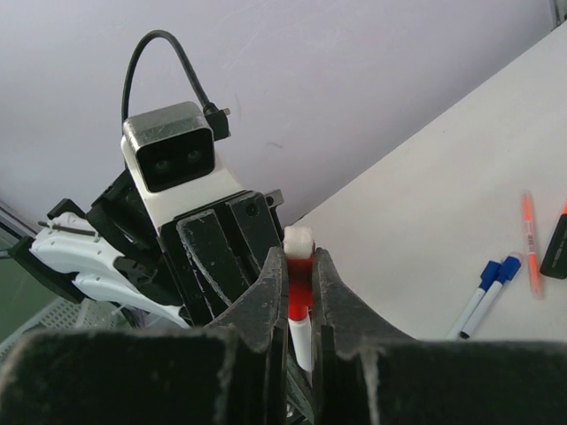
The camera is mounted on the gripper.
the spot at pixel [73, 81] further from lens than the spot at pixel [210, 174]
Yes or no? Yes
Determine whether the spot at pixel [42, 240] is located at a distance greater than 30 inches from the camera. Yes or no? No
how far away is the spot at pixel [48, 166] from the camera in this shot
(Unit: inches) The depth of the spot at pixel [48, 166] is 24 inches.
From where the camera sits, does the spot at pixel [508, 213] lie nearer than the spot at pixel [248, 298]? Yes or no? No
How far from the camera would you say the spot at pixel [236, 187] is (inches)? In camera coordinates, the spot at pixel [236, 187] has a depth of 10 inches.
